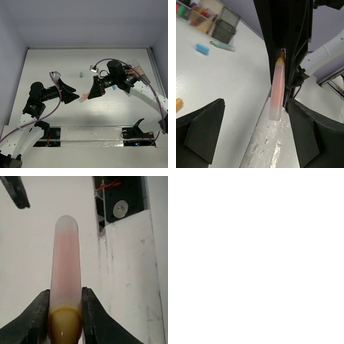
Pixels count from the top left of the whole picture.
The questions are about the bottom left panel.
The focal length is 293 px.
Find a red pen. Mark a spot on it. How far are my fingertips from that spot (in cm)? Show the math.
Where the fingertips would meet: pixel (67, 294), depth ~ 14.9 cm
Red pen: pixel (66, 270), depth ~ 13.8 cm
Forward = object depth - fingertip depth = 13.8 - 14.9 = -1.1 cm
Right of the fingertips ~ 0.0 cm
Down from the fingertips ~ -1.3 cm
Distance = sqrt(forward**2 + right**2 + down**2) = sqrt((-1.1)**2 + 0.0**2 + (-1.3)**2) = 1.7 cm
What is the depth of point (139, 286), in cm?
42.5
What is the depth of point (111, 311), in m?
0.452
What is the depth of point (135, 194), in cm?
46.0
